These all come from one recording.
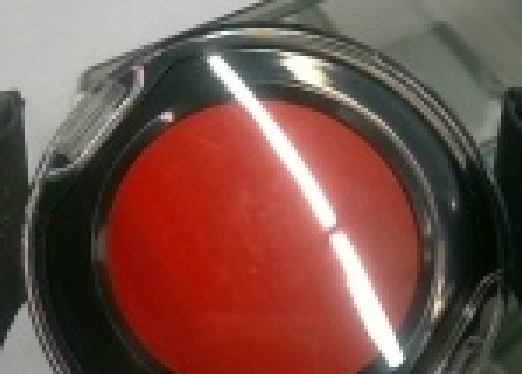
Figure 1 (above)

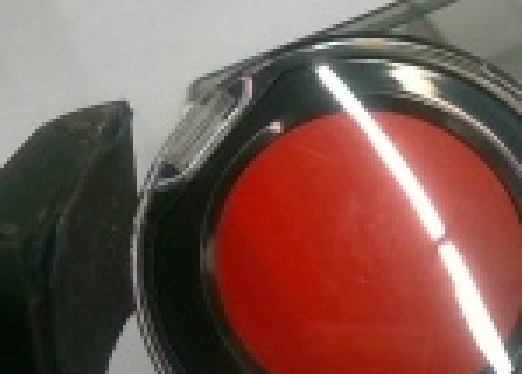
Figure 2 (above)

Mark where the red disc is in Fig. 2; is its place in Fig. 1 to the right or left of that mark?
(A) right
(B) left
(B) left

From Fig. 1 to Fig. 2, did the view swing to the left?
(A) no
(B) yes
(B) yes

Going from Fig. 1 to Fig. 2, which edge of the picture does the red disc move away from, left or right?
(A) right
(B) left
(B) left

